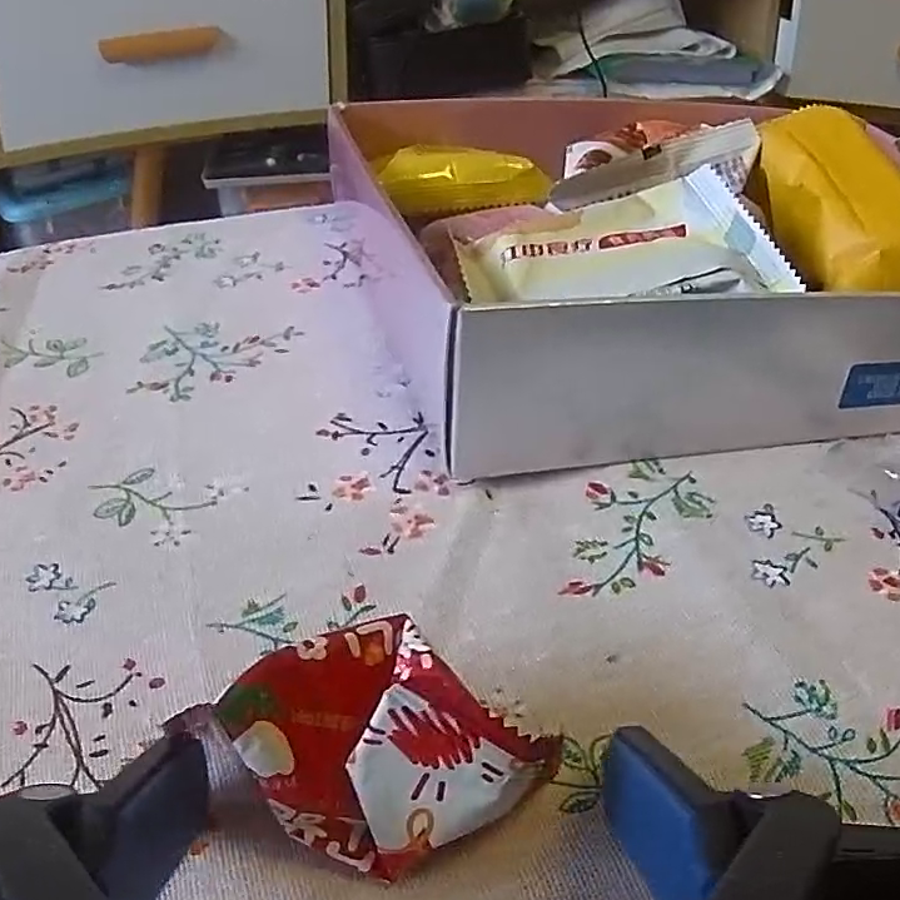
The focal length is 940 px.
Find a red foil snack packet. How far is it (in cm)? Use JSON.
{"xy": [371, 751], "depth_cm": 13.1}
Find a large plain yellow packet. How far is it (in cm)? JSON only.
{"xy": [850, 220], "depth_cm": 24.6}
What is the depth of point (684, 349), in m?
0.215
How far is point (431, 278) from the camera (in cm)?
21.2
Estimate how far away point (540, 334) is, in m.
0.206
